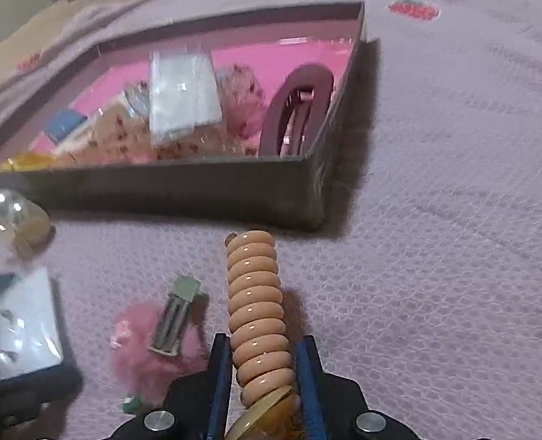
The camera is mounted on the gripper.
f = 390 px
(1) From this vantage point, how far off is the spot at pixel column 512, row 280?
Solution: Maybe 13.2 centimetres.
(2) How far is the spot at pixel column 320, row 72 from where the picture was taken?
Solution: It's 22.3 centimetres away.
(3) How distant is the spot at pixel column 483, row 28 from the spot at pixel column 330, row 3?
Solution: It's about 14.7 centimetres.
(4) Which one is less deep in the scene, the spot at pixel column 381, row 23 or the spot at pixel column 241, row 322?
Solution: The spot at pixel column 241, row 322, I think.
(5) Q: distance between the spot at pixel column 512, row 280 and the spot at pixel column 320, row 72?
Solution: It's about 15.9 centimetres.
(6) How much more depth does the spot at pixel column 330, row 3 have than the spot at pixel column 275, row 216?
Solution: Roughly 12.1 centimetres.
